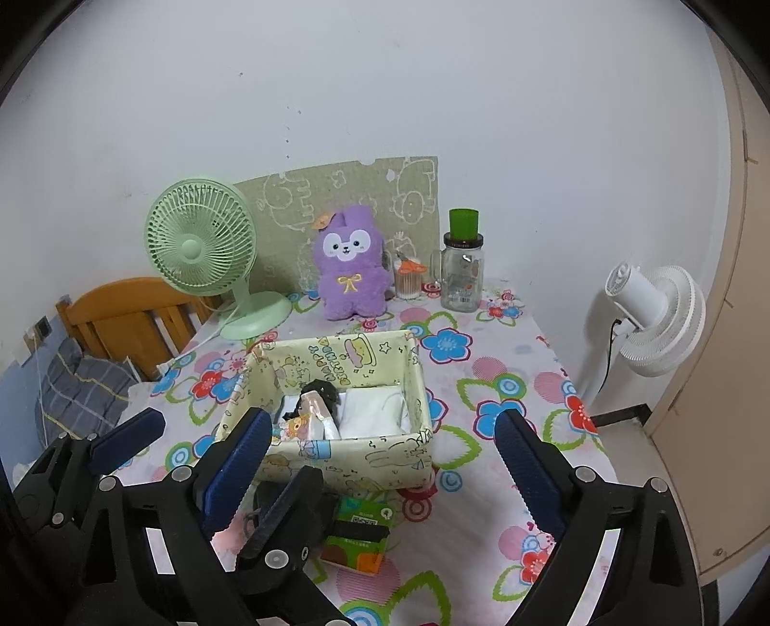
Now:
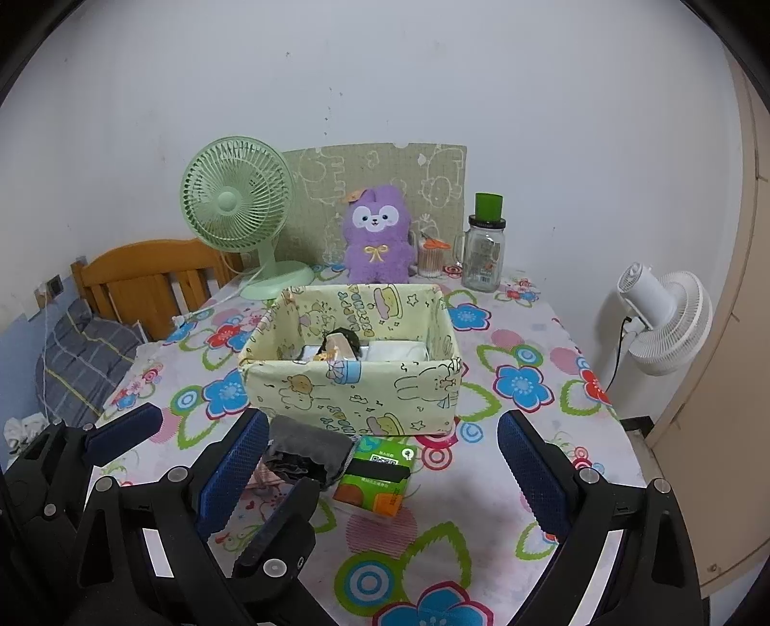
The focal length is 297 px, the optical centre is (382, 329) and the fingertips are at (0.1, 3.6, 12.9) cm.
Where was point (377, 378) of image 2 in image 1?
[347, 455]
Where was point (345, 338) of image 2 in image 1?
[319, 395]
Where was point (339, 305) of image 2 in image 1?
[311, 358]
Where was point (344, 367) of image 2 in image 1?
[315, 447]
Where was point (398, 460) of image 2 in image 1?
[377, 520]
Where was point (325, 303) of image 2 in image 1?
[297, 357]
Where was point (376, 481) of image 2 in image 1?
[357, 542]
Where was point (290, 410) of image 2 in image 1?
[273, 477]
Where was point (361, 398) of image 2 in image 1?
[336, 468]
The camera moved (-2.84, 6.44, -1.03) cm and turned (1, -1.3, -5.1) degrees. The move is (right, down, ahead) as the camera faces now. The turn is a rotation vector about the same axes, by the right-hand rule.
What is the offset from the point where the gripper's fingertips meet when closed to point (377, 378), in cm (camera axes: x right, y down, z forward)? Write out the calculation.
Match in image 1: (347, 455)
Lens distortion: too large to triangulate
Depth by eye ≈ 23.5 cm
Right of the camera = (x − centre x) × depth ÷ focal length = (377 − 382) × 23.5 ÷ 297 = -0.4 cm
Down from the camera = (y − centre y) × depth ÷ focal length = (378 − 329) × 23.5 ÷ 297 = 3.9 cm
Offset = (right, down, depth) − fingertips = (-0.4, 3.9, 23.5) − (0.1, 3.6, 12.9) = (-0.5, 0.3, 10.6) cm
Between the fingers? no
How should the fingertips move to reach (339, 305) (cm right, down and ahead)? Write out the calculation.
Match in image 1: (311, 358)
Lens distortion: small
Corrected for the turn = (311, 358) rotated by (-1, 1.3, 5.1) degrees = (315, 357)
Shift in y = 357 − 305 = 52 px
Pixels from centre = 357 − 329 = 28 px
Depth = (focal length × move down − pixels from centre × move ahead) ÷ shift = (297 × 6.44 − 28 × (-1.03)) ÷ 52 = (1912.68 − (-28.84)) ÷ 52 = 1941.52 ÷ 52 = 37.3 cm
Right of the camera ≈ -5.6 cm
Down from the camera ≈ -3.1 cm
Offset = (right, down, depth) − fingertips = (-5.6, -3.1, 37.3) − (0.1, 3.6, 12.9) = (-5.7, -6.7, 24.4) cm
Between the fingers? no
